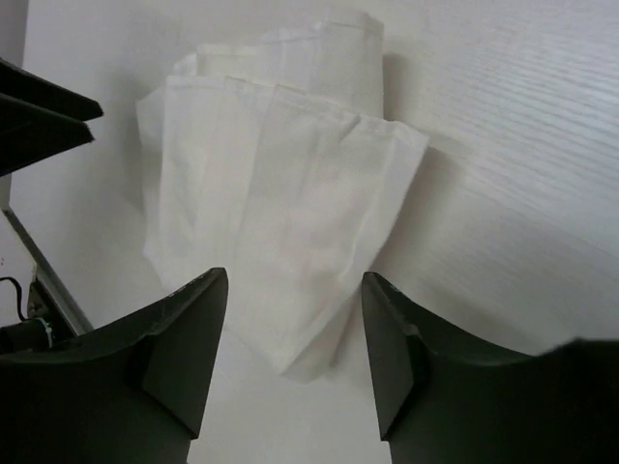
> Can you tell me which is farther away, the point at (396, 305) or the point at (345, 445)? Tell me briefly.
Probably the point at (345, 445).
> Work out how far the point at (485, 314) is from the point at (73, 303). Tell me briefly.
~0.563 m
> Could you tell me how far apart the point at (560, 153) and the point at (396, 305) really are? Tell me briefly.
Approximately 0.136 m.
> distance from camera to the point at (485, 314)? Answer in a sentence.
I'd say 0.207 m.
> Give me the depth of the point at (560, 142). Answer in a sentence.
It's 0.180 m away.
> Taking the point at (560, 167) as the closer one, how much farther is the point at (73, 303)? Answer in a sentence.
My estimate is 0.370 m.
